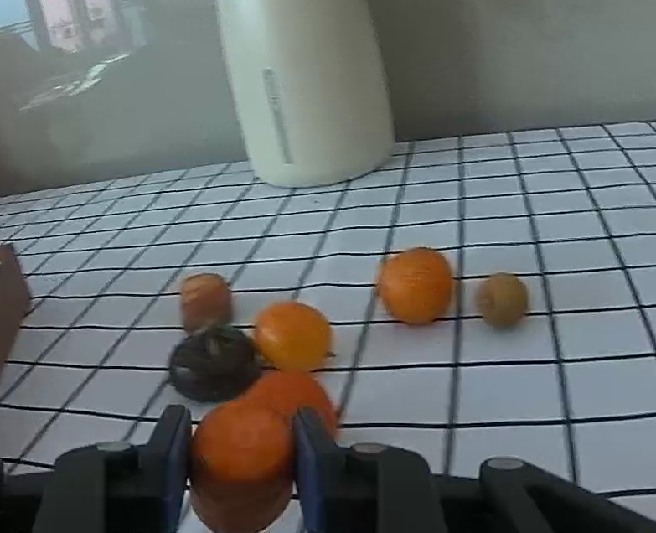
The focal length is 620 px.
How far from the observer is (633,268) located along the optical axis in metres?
0.321

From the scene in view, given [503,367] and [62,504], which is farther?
[503,367]

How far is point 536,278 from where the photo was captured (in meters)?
0.333

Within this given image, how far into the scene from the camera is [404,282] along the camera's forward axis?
30.3cm

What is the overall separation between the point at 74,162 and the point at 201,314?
1.606 ft

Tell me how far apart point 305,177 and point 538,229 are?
0.697ft

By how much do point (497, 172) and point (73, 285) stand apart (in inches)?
13.48

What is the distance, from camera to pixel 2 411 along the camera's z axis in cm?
29.9

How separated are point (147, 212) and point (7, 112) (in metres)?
0.339

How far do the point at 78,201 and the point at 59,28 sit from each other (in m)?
0.221

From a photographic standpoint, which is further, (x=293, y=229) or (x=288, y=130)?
(x=288, y=130)

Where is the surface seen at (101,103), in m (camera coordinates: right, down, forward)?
(-0.264, -0.195, 0.689)

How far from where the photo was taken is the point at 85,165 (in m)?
0.731

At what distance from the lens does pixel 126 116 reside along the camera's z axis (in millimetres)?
691

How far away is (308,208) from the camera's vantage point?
49.1 centimetres

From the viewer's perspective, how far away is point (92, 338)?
14.18 inches

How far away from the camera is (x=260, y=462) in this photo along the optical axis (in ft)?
0.381

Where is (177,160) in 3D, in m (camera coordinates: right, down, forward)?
(-0.173, -0.123, 0.702)

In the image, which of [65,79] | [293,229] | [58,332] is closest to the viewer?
[58,332]

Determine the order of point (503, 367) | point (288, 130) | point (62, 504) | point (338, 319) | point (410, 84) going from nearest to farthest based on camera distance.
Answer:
1. point (62, 504)
2. point (503, 367)
3. point (338, 319)
4. point (288, 130)
5. point (410, 84)

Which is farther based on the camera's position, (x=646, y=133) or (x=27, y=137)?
(x=27, y=137)

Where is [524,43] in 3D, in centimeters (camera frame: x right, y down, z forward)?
(19.8, -21.7, 56.7)

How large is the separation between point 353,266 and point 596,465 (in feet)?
0.696
